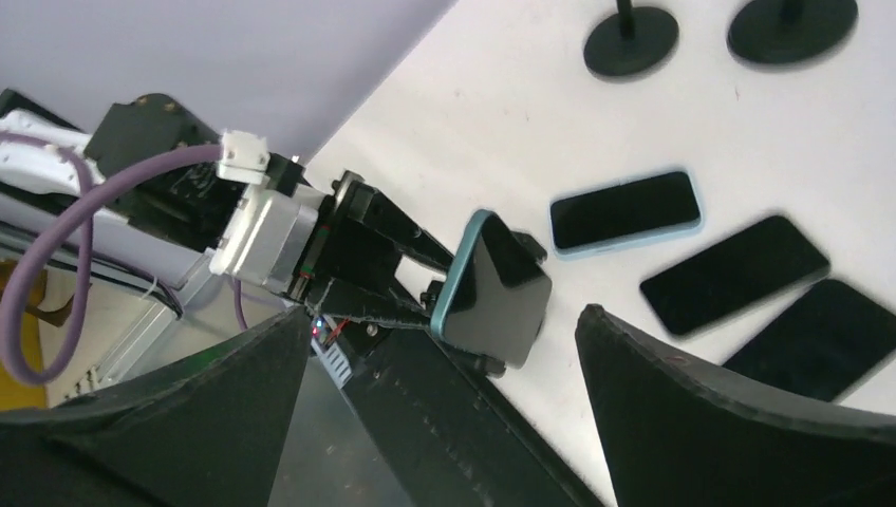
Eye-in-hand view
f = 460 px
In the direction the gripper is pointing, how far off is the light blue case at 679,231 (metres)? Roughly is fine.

0.23

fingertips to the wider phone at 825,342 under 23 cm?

no

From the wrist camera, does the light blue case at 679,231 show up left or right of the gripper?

right

